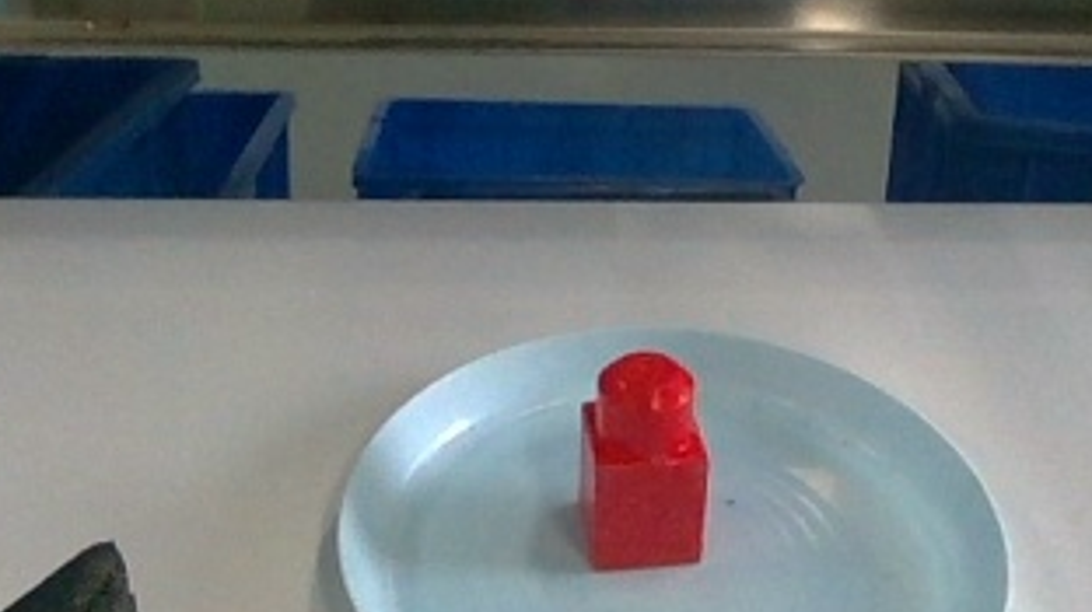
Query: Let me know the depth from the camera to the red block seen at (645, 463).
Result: approx. 37.3 centimetres
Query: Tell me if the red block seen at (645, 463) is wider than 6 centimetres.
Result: nope
